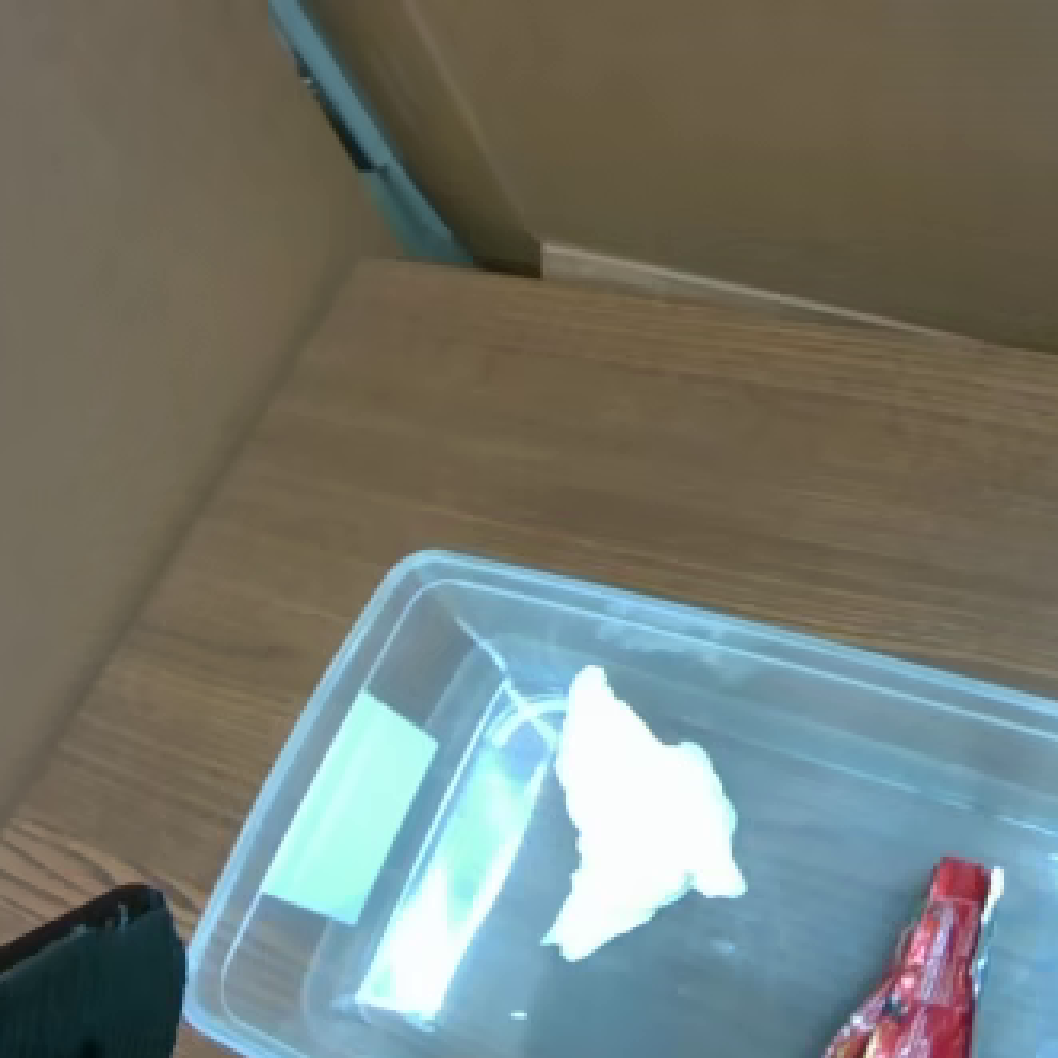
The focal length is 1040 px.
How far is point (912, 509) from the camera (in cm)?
48.8
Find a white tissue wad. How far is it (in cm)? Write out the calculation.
Location: (647, 800)
Edges: (569, 812), (735, 823)
Apparent span = √((735 − 569)² + (823 − 812)²) = 166 px
Actual span ≈ 6.4 cm
Distance from the camera = focal length × actual span ÷ apparent span = 1040 × 6.4 ÷ 166 = 40.1 cm
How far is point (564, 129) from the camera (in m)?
0.562
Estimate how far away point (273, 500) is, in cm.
59.1
